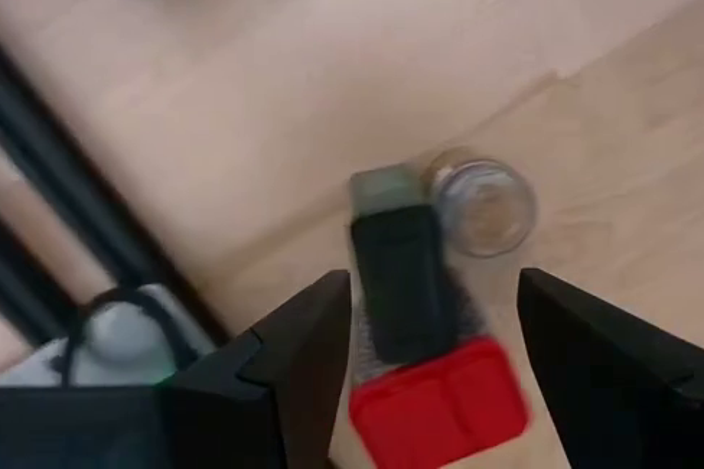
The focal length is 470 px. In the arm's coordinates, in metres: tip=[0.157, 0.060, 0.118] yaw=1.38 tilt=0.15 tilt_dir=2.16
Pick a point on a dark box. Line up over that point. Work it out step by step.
Dark box: pixel (404, 280)
Spot straight below the gripper: (402, 237)
Offset right in the picture ≈ 0.001 m
Offset up in the picture ≈ -0.015 m
Picture right, in the arm's axes = (cos(yaw), sin(yaw)) = (cos(1.38), sin(1.38)) = (0.190, 0.982)
Picture up, in the arm's axes = (-sin(yaw), cos(yaw)) = (-0.982, 0.190)
Move = offset right * picture right + offset up * picture up = 0.001 * (0.190, 0.982) + (-0.015) * (-0.982, 0.190) = (0.015, -0.002) m
Goal = tip + move = (0.157, 0.060) + (0.015, -0.002) = (0.172, 0.058) m
Length of the move = sqrt(0.015^2 + (-0.002)^2) = 0.015 m
Lined up before the move (within 0.02 m)? 0.015 < 0.02, so yes
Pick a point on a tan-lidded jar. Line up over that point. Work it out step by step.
Tan-lidded jar: pixel (482, 208)
Spot straight below the gripper: (402, 237)
Offset right in the picture ≈ 0.035 m
Offset up in the picture ≈ 0.003 m
Picture right, in the arm's axes = (cos(yaw), sin(yaw)) = (cos(1.38), sin(1.38)) = (0.190, 0.982)
Picture up, in the arm's axes = (-sin(yaw), cos(yaw)) = (-0.982, 0.190)
Move = offset right * picture right + offset up * picture up = 0.035 * (0.190, 0.982) + 0.003 * (-0.982, 0.190) = (0.004, 0.035) m
Goal = tip + move = (0.157, 0.060) + (0.004, 0.035) = (0.161, 0.095) m
Length of the move = sqrt(0.004^2 + 0.035^2) = 0.035 m
Lined up before the move (within 0.02 m)? 0.035 >= 0.02, so no
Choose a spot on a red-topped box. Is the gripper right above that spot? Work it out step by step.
Red-topped box: pixel (442, 400)
Spot straight below the gripper: (402, 237)
Offset right in the picture ≈ 0.015 m
Offset up in the picture ≈ -0.063 m
Picture right, in the arm's axes = (cos(yaw), sin(yaw)) = (cos(1.38), sin(1.38)) = (0.190, 0.982)
Picture up, in the arm's axes = (-sin(yaw), cos(yaw)) = (-0.982, 0.190)
Move = offset right * picture right + offset up * picture up = 0.015 * (0.190, 0.982) + (-0.063) * (-0.982, 0.190) = (0.065, 0.003) m
Goal = tip + move = (0.157, 0.060) + (0.065, 0.003) = (0.222, 0.063) m
Length of the move = sqrt(0.065^2 + 0.003^2) = 0.065 m
Lined up (within 0.02 m)? 0.065 >= 0.02, so no
